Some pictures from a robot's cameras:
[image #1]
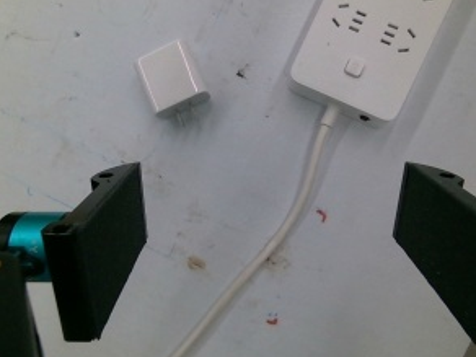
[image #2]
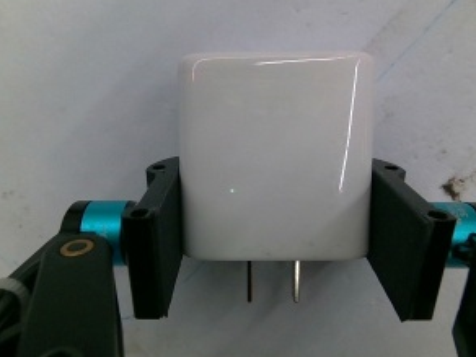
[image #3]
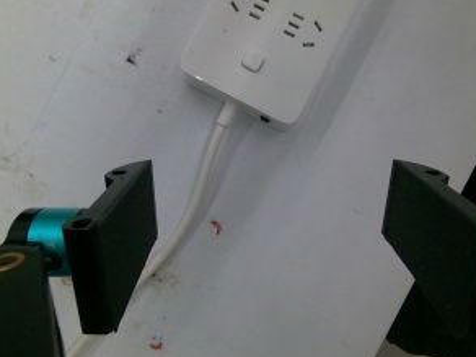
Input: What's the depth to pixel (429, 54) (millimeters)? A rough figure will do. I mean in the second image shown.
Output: Estimated at 104 mm.
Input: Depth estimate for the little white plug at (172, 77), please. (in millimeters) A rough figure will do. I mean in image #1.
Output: Depth: 280 mm.
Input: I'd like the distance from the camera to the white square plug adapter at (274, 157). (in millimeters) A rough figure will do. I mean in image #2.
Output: Looks like 79 mm.
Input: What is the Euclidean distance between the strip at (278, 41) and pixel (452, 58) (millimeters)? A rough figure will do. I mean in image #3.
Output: Around 134 mm, point to point.
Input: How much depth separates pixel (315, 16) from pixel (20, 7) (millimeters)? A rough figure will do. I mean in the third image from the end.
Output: Pixel (20, 7) sits 60 mm further back.
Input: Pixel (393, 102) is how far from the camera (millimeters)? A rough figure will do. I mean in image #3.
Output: About 257 mm from the camera.
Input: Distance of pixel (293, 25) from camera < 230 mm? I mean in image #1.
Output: no
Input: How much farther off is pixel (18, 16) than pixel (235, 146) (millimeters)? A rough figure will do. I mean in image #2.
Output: I'd say 29 mm.
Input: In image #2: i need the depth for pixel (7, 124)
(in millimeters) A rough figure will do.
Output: The camera is 111 mm from pixel (7, 124).
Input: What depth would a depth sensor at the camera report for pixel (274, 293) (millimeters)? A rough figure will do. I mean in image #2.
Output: Roughly 113 mm.
